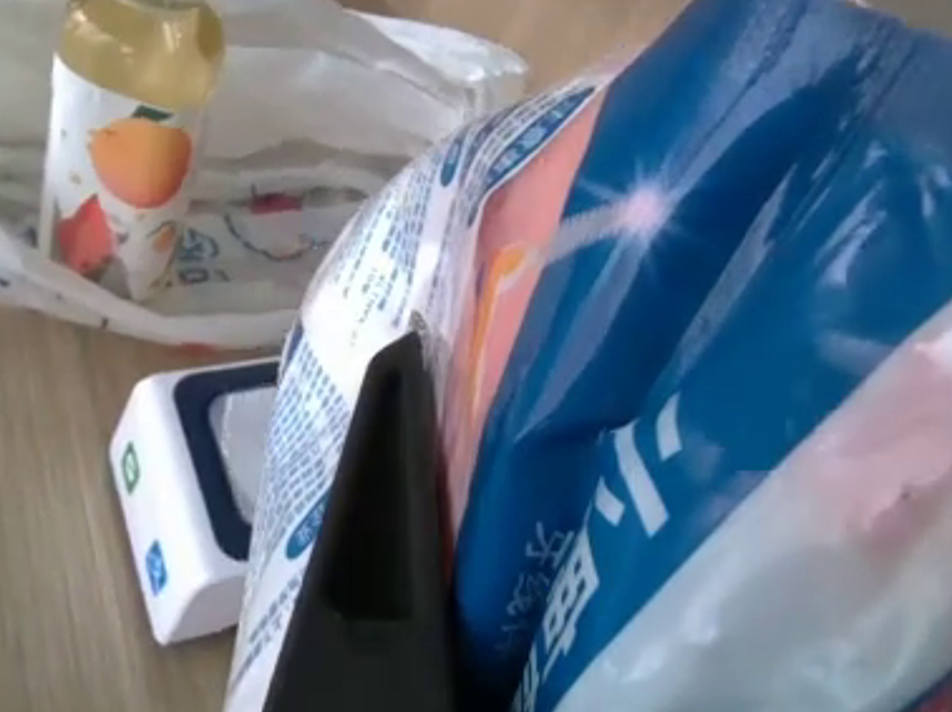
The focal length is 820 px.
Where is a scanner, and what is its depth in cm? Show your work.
Position in the image: (195, 491)
Edges: (156, 638), (201, 368)
Apparent size = √((201 − 156)² + (638 − 368)²) = 274 px
True size ≈ 10.7 cm
Depth = focal length × true size / apparent size = 820 × 10.7 / 274 = 32.0 cm
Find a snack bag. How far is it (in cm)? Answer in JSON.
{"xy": [761, 421], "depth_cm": 5.2}
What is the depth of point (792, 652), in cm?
5.3
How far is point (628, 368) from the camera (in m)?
0.061
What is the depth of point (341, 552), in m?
0.080
